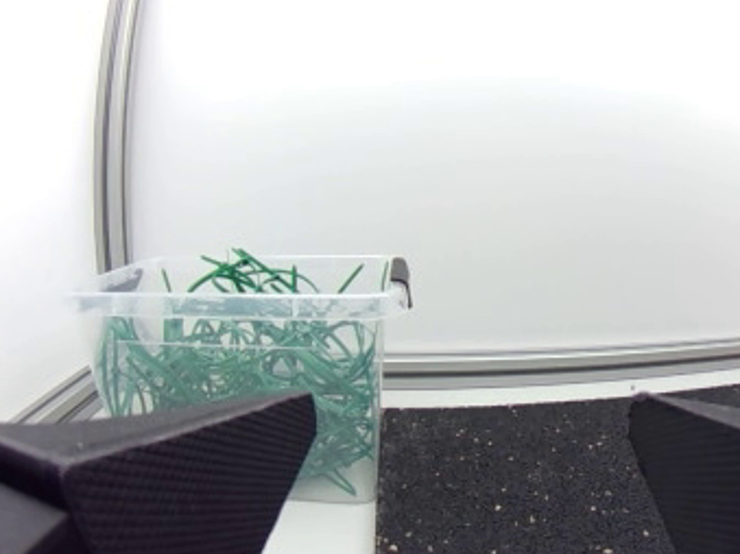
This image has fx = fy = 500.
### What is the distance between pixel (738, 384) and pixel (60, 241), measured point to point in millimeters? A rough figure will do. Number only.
857

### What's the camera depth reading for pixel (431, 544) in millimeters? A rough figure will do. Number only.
299

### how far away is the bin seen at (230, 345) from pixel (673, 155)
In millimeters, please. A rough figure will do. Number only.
598

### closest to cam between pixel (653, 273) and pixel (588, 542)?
pixel (588, 542)

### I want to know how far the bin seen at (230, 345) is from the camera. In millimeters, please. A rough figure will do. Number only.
339

